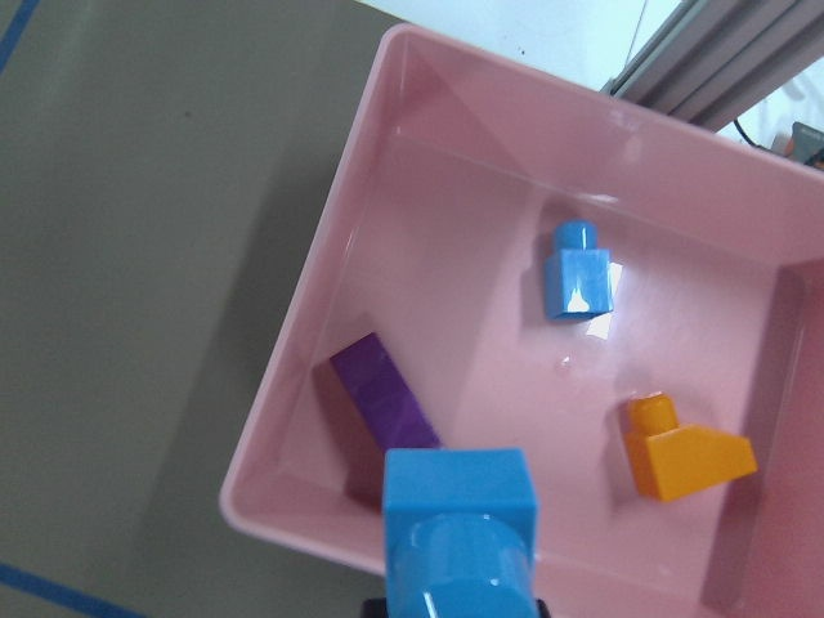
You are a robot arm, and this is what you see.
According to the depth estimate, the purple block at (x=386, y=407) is 14 inches from the camera.
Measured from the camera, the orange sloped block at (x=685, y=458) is 14 inches away.
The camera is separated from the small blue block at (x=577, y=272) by 14 inches.
